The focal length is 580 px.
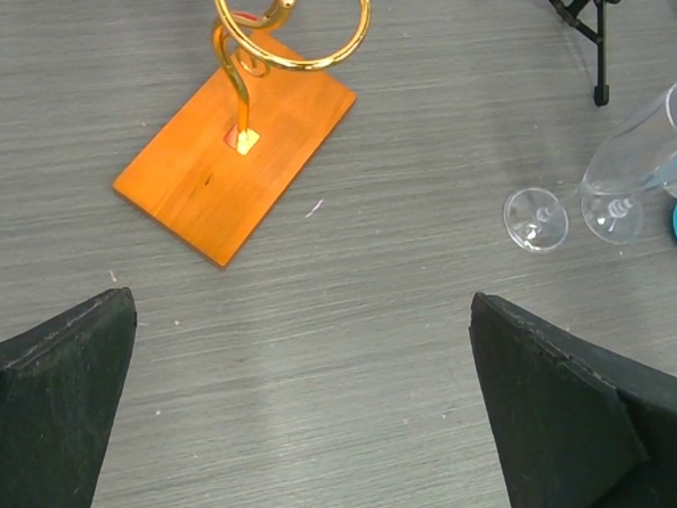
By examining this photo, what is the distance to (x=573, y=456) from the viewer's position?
0.10 metres

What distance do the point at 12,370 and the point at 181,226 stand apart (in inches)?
15.82

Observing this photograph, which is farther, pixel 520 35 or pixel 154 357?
pixel 520 35

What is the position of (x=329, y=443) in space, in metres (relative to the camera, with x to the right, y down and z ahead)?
(-0.008, 0.155, 0.477)

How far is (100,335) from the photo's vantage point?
12.3cm

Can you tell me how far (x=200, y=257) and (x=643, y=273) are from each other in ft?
1.41

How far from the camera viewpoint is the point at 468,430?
0.50m

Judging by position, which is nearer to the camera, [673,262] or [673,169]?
[673,169]

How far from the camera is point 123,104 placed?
1.706 ft

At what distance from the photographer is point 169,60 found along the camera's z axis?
0.54 m

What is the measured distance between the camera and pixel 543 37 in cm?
64.0

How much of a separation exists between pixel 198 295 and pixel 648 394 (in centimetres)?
43.6

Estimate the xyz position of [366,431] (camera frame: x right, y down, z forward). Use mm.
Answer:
(22, 147, 486)

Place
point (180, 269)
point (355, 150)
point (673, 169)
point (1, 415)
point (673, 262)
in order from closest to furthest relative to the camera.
1. point (1, 415)
2. point (673, 169)
3. point (180, 269)
4. point (355, 150)
5. point (673, 262)

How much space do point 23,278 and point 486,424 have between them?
0.41 m

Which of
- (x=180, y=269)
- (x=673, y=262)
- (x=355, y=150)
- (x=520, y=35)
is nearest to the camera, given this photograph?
(x=180, y=269)

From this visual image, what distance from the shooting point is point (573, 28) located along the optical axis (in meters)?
0.65

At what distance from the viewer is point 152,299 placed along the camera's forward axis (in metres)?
0.48

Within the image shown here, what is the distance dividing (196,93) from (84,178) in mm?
125

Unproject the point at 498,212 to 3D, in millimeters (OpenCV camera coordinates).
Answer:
(155, -41, 568)

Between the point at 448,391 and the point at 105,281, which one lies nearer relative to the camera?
the point at 105,281

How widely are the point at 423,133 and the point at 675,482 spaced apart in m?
0.53

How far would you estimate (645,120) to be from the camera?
1.311ft
